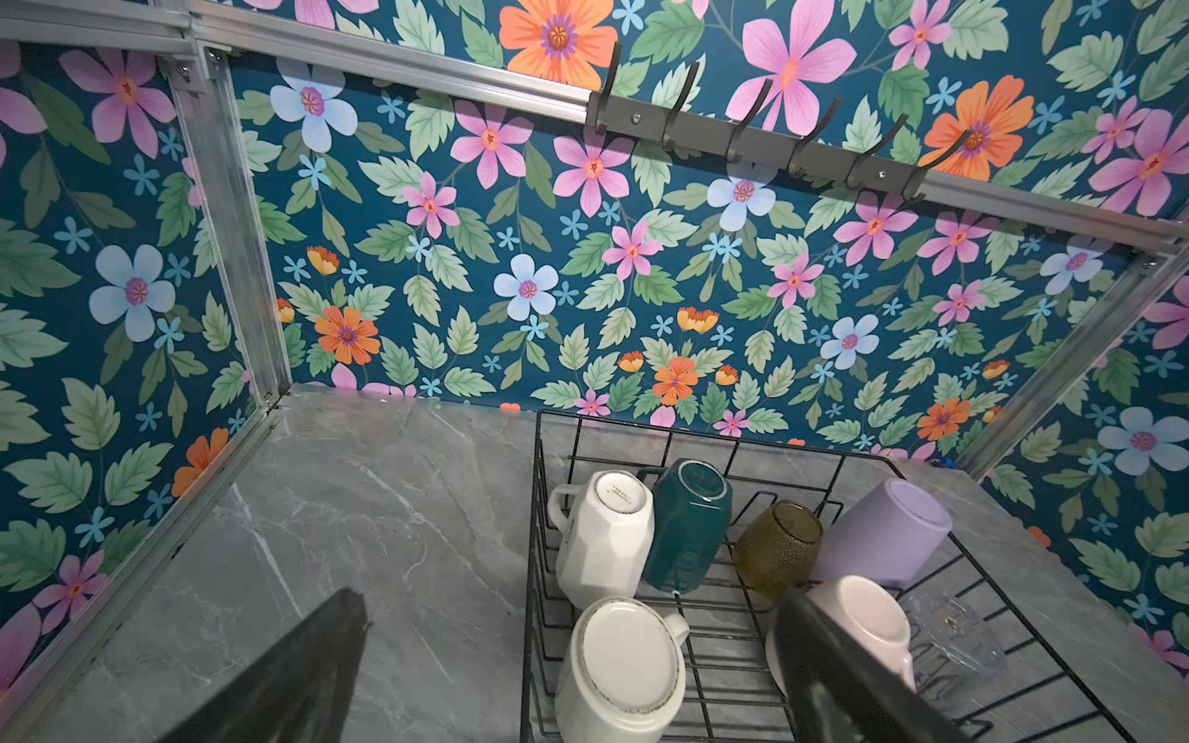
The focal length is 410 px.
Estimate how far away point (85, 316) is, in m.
0.361
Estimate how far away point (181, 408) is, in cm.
47.9
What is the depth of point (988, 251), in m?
0.573
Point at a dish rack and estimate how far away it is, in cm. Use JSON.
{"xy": [724, 638], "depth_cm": 42.1}
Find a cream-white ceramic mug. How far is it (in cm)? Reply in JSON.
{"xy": [621, 682], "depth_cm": 27.5}
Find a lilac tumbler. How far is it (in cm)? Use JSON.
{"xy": [885, 537], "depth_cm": 39.4}
